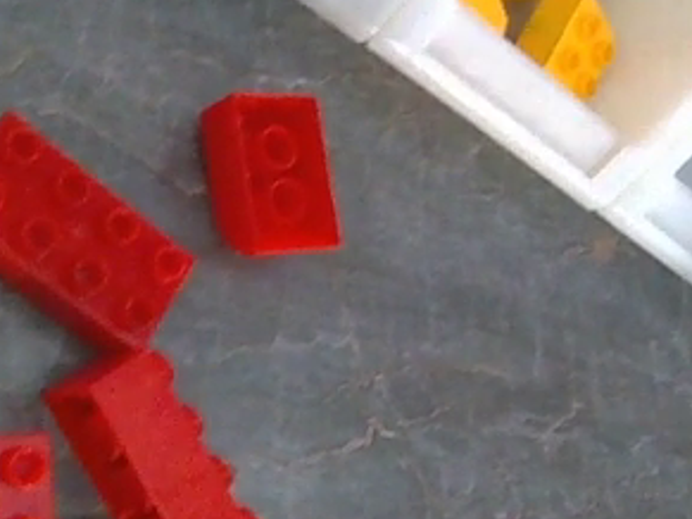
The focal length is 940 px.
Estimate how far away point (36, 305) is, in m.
0.245
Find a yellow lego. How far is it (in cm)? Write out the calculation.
Location: (567, 34)
Opposite edges: (539, 2), (610, 58)
Size in the image = sqrt((610 - 539)^2 + (58 - 2)^2) = 90 px
True size ≈ 3.5 cm
Distance = focal length * true size / size in the image = 940 * 3.5 / 90 = 36.6 cm
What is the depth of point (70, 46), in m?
0.267
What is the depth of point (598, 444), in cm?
37.9
